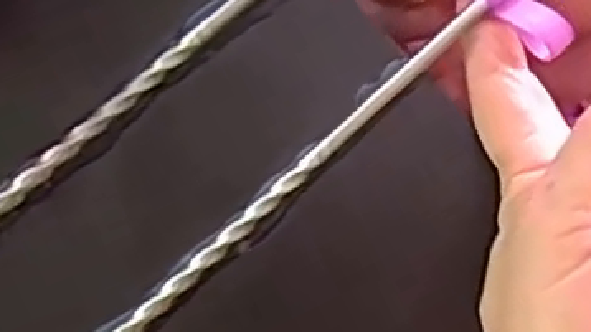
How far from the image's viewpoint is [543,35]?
0.905ft

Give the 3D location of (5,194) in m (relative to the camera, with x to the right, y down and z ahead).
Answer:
(-0.079, 0.008, 0.269)

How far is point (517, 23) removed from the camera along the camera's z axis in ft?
0.912

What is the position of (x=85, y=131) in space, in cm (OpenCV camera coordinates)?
(-5.8, -1.0, 27.3)

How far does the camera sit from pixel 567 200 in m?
0.221

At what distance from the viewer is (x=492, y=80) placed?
0.902 feet

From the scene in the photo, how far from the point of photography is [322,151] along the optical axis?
0.273m

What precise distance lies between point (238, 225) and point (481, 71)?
8.1cm

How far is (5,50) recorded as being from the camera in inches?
12.14

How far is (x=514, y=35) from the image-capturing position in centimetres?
28.0

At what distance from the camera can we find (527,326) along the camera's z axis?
8.64 inches

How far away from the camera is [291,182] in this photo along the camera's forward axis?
0.270 m

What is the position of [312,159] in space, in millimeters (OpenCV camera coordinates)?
(5, -2, 272)
